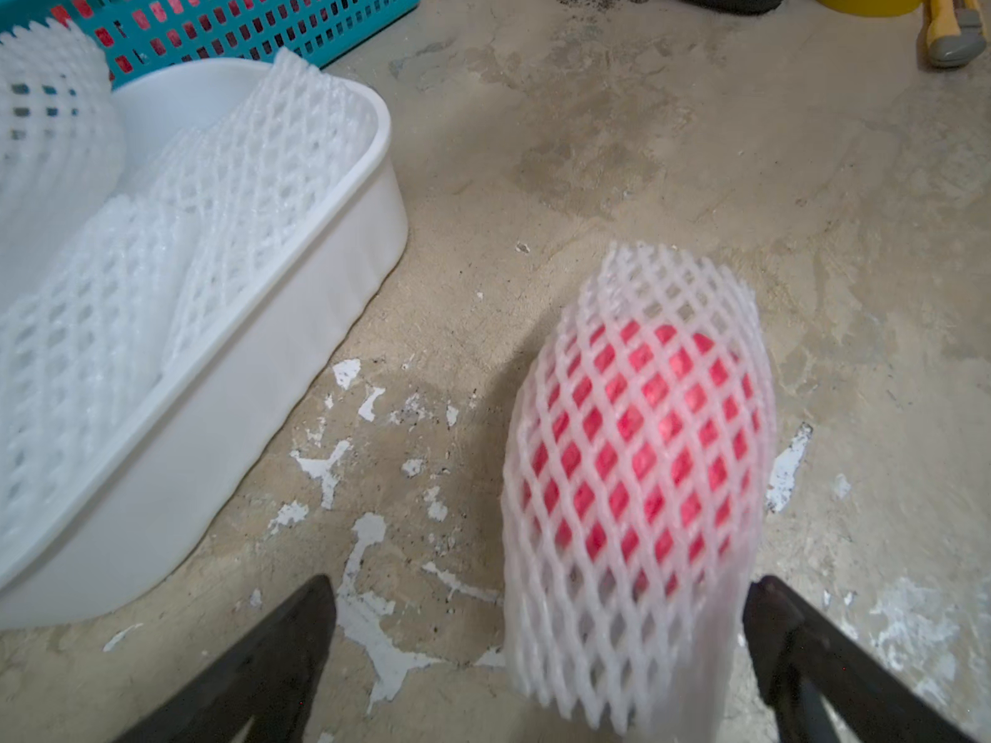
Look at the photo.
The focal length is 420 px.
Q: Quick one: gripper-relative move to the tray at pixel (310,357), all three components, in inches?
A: Left 4.1 inches; up 0.2 inches; forward 4.1 inches
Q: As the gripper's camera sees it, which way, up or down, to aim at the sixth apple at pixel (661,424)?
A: Up
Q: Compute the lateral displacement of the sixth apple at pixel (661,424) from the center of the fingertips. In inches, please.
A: Right 1.1 inches
